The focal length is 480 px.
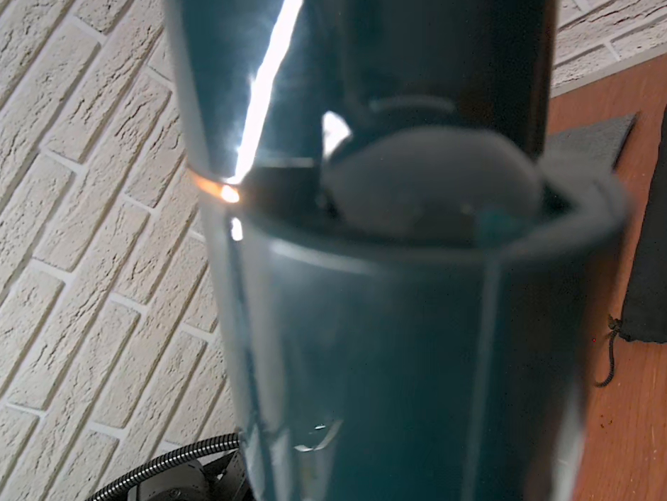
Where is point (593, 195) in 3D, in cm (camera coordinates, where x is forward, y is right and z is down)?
(5.9, 3.5, -0.7)

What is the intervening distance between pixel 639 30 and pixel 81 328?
0.76 m

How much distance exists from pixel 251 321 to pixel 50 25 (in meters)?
0.76

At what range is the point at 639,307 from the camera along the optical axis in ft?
1.20

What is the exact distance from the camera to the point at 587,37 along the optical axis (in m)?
0.55

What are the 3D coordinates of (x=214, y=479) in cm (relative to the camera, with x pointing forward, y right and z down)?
(36.0, -8.3, 15.5)

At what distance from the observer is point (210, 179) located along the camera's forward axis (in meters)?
0.07

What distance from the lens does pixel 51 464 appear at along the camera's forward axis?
2.130ft

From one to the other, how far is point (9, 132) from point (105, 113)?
10.4cm

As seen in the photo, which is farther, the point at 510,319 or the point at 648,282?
the point at 648,282

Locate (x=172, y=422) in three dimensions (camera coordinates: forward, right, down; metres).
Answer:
(0.699, -0.215, 0.223)

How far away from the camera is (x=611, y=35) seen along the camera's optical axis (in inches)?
20.91

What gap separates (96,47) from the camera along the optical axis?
69.4 cm

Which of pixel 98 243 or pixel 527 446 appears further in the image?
pixel 98 243

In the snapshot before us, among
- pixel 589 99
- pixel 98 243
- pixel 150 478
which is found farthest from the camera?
pixel 98 243

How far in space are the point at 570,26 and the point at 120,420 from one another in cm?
74.3

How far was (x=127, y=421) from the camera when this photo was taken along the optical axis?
0.68m

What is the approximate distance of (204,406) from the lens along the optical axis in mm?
715

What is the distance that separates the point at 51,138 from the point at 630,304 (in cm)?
68.9

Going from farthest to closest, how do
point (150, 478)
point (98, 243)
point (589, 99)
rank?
1. point (98, 243)
2. point (589, 99)
3. point (150, 478)

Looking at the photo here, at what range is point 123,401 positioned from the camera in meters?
0.68

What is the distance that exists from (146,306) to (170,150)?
0.20 meters

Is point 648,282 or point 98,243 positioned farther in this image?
point 98,243
